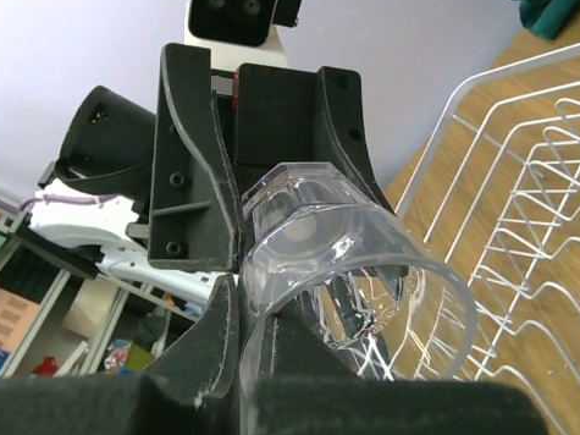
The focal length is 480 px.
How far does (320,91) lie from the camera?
23.5 centimetres

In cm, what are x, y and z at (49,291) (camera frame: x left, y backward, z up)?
(133.9, -261.8, -41.1)

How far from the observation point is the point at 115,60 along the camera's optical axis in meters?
0.668

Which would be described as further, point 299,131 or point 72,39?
point 72,39

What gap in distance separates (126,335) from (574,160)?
117.13 inches

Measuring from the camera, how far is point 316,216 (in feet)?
0.426

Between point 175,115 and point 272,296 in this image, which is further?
point 175,115

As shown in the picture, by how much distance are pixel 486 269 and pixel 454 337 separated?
0.368 meters

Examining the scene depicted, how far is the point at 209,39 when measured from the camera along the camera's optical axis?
0.248 metres

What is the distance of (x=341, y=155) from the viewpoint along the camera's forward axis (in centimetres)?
20.7

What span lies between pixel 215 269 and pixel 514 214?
39.8cm

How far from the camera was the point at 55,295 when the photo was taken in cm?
259.6

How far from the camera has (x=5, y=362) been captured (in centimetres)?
225.4

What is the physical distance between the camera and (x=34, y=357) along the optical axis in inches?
99.53

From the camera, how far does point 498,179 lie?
1.716 ft

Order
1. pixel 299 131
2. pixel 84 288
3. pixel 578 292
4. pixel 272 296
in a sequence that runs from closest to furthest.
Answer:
1. pixel 272 296
2. pixel 299 131
3. pixel 578 292
4. pixel 84 288

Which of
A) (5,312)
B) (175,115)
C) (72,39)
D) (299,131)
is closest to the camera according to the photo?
(175,115)

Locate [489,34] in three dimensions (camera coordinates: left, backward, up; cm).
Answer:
(-27.7, -67.4, 25.5)

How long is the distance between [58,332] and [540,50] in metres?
2.808

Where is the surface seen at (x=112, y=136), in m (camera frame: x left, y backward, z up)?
(0.103, -0.276, 0.047)

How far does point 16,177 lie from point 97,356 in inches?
84.60

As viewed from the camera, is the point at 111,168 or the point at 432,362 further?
the point at 111,168

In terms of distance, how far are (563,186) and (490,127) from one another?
0.542ft
